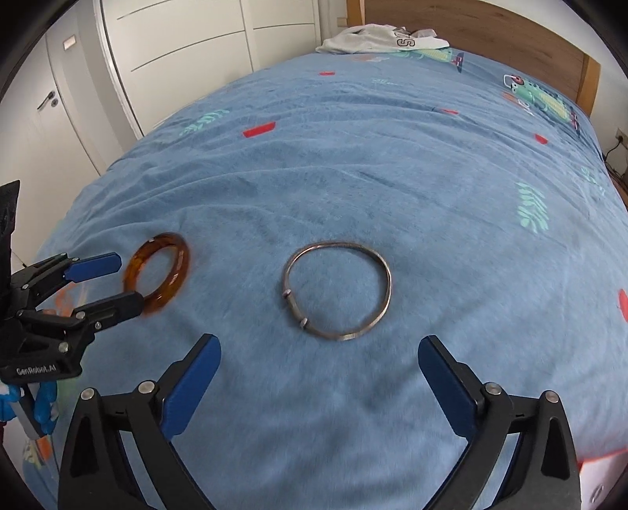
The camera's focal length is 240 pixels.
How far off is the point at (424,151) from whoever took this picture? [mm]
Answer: That's 230 mm.
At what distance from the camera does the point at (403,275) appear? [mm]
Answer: Its depth is about 151 mm.
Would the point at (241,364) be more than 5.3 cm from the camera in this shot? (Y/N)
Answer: Y.
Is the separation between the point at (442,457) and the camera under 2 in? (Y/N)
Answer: N.
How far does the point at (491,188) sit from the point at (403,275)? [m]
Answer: Best guess: 0.161 m.
